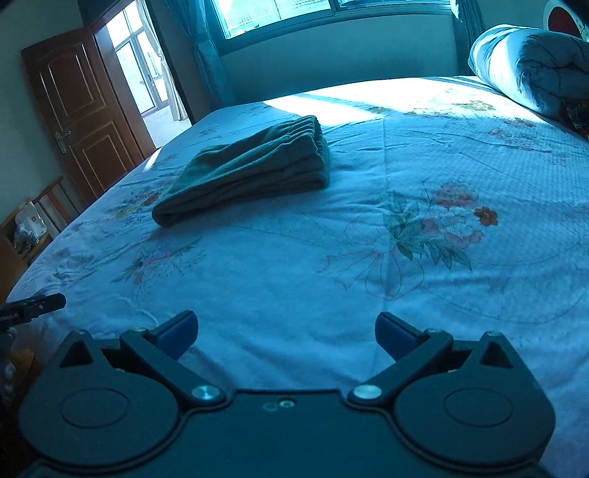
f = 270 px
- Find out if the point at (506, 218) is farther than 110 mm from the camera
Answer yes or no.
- Yes.
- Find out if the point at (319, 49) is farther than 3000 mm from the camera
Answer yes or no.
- No.
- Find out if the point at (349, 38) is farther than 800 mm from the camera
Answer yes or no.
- Yes.
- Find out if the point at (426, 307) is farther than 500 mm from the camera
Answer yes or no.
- No.
